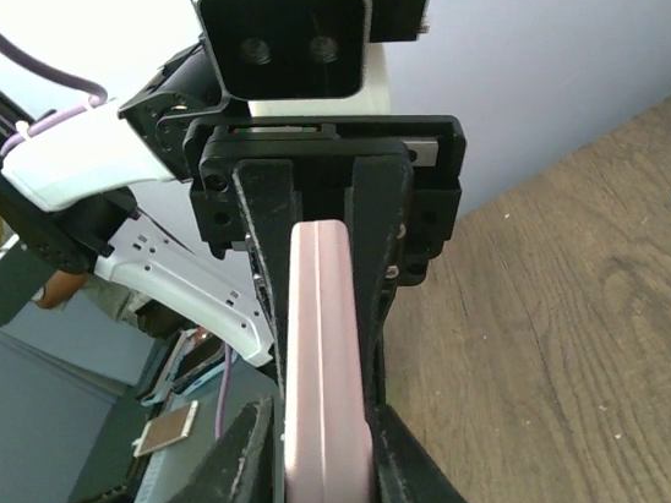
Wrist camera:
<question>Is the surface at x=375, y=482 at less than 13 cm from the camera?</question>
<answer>yes</answer>
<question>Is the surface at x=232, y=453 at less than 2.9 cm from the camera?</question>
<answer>no</answer>
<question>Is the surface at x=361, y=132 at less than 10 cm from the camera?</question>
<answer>no</answer>
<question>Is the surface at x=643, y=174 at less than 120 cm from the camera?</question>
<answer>yes</answer>
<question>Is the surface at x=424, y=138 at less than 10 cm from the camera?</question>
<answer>no</answer>
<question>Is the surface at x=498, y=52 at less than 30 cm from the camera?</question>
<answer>no</answer>
